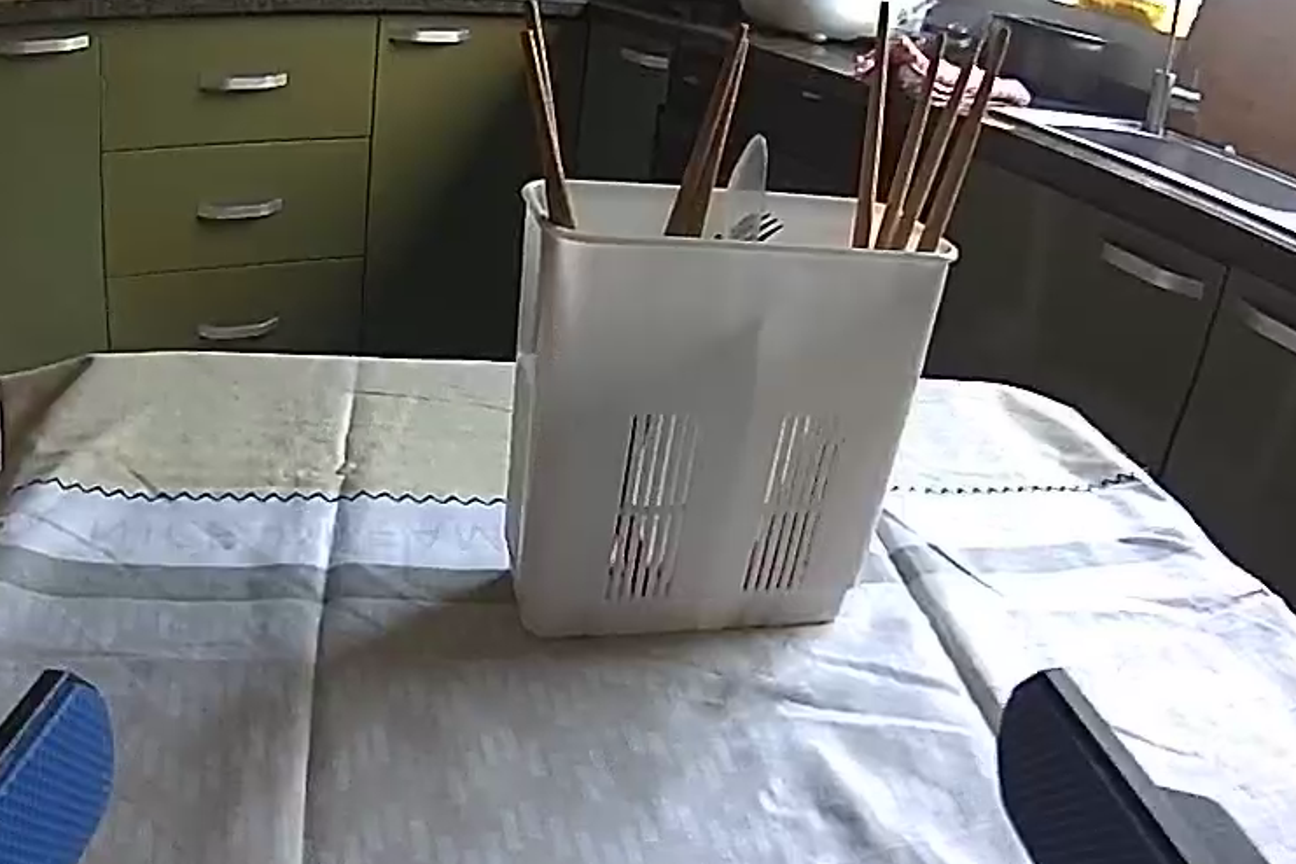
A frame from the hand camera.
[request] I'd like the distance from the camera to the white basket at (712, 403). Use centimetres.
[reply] 35.6 cm
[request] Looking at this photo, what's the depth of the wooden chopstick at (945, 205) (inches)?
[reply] 14.5 in
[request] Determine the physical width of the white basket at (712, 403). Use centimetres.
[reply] 13.9 cm
